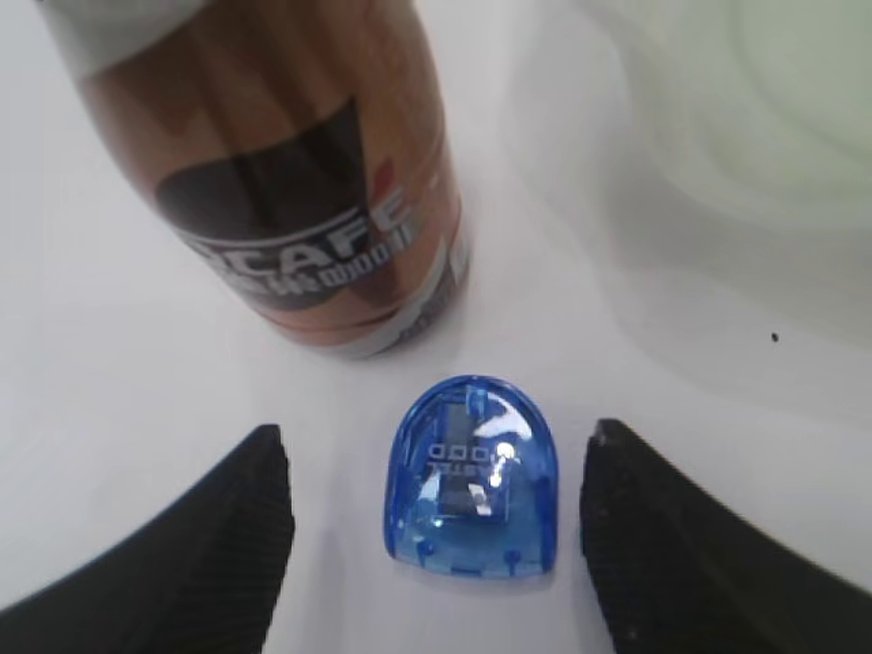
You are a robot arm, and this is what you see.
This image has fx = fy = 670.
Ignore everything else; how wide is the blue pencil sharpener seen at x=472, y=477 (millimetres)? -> roughly 36 millimetres
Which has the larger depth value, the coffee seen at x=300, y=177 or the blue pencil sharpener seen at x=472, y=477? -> The blue pencil sharpener, I'd say.
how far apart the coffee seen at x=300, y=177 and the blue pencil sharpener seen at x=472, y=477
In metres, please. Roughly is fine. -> About 0.07 metres, straight-line.
